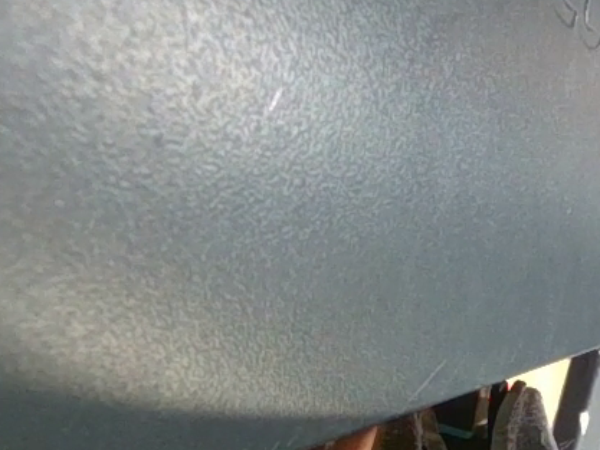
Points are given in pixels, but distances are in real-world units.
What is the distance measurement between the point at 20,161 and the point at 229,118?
1.5 cm

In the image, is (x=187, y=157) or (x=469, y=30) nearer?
(x=187, y=157)

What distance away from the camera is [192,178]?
0.057 metres

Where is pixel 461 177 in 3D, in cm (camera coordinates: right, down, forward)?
(1.6, -0.5, 9.2)

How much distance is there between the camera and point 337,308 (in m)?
0.077

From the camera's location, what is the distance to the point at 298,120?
2.55 inches

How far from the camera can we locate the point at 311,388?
7.8cm

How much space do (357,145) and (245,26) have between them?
0.058 feet

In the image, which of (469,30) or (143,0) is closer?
(143,0)

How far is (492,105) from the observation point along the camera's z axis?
9.4 centimetres

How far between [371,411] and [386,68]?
0.035m

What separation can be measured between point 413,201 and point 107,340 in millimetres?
37

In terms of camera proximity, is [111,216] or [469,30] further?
[469,30]

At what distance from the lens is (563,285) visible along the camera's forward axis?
0.138 meters

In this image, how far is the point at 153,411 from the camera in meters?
0.060

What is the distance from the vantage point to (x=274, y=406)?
0.073m

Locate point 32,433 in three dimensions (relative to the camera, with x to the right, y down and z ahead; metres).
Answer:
(-0.014, 0.011, 0.051)

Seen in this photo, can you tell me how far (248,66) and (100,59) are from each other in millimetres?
12

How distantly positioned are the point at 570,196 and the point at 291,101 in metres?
0.075

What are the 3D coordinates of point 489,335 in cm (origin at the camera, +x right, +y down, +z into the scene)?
(2.4, 1.4, 11.5)

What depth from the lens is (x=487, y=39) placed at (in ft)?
0.290
